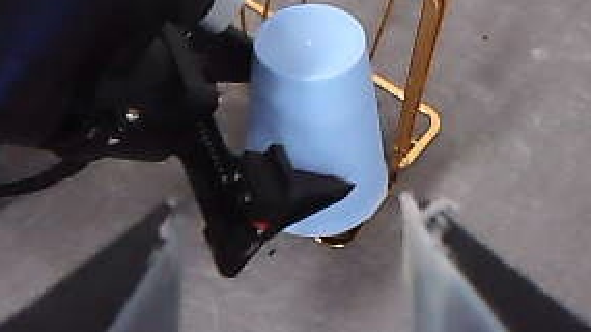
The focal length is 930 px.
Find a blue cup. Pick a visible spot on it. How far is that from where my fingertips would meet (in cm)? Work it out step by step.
Where the fingertips would meet: pixel (318, 269), depth ≈ 12.3 cm
Blue cup: pixel (310, 98), depth ≈ 42.5 cm
Forward = object depth − fingertip depth = 42.5 − 12.3 = 30.2 cm
Right of the fingertips ≈ -0.1 cm
Down from the fingertips ≈ -0.5 cm
Total distance = √(forward² + right² + down²) = √(30.2² + (-0.1)² + (-0.5)²) = 30.2 cm
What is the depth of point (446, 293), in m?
0.109
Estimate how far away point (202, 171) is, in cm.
36.7
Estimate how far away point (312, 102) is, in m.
0.427
